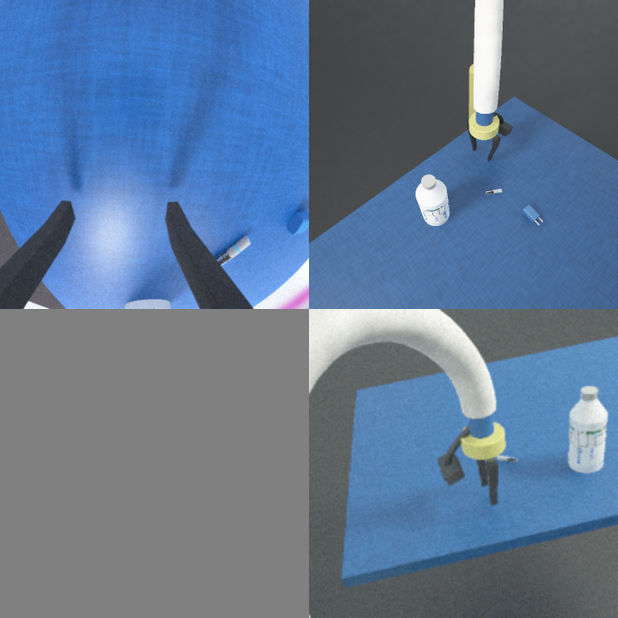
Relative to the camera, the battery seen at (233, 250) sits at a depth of 12.1 centimeters.
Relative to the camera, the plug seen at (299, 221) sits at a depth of 12.3 centimeters.
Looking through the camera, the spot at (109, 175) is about 8.7 centimeters away.
